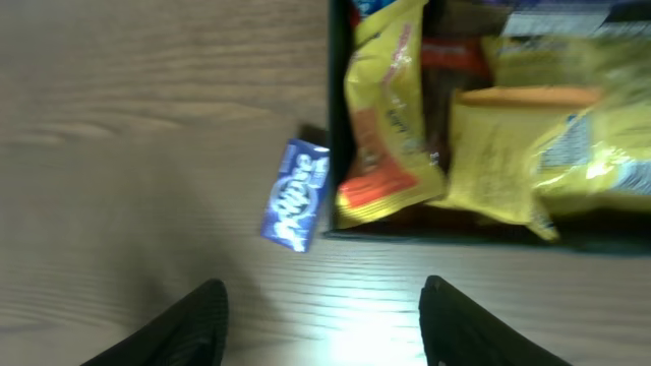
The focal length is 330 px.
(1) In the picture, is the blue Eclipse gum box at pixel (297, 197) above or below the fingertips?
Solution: above
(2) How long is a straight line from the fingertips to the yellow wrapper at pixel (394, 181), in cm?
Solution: 7.9 centimeters
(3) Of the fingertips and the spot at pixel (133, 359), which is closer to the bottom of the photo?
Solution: the spot at pixel (133, 359)
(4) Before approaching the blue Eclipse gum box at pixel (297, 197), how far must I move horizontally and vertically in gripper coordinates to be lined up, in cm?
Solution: 1.9 centimeters to the left, then 3.6 centimeters down
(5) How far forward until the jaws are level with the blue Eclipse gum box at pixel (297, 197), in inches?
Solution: 5.3 inches
